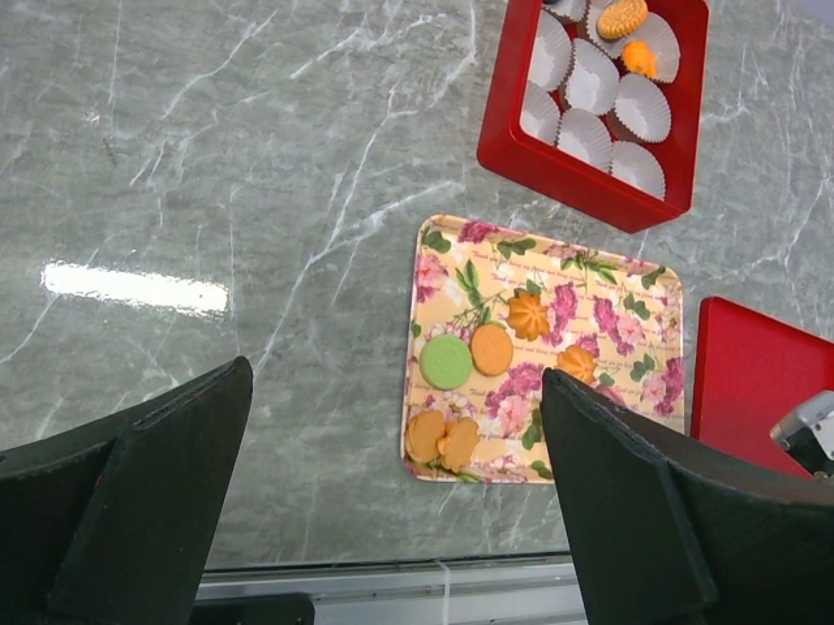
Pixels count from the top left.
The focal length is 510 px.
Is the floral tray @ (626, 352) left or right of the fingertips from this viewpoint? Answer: Right.
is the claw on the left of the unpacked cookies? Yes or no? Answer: Yes.
